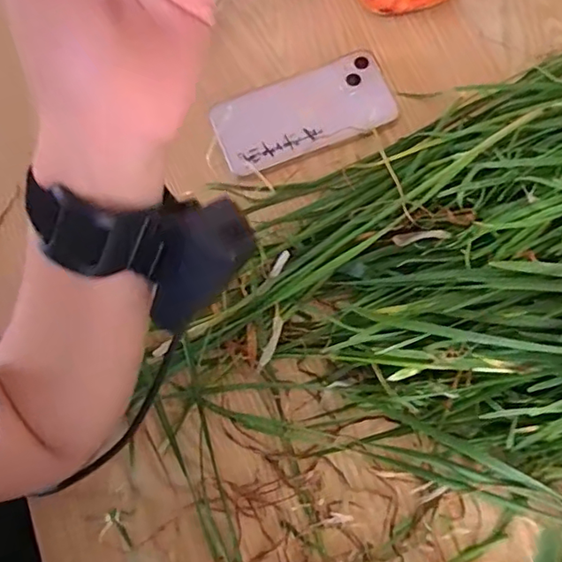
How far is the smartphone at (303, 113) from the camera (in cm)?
45.9
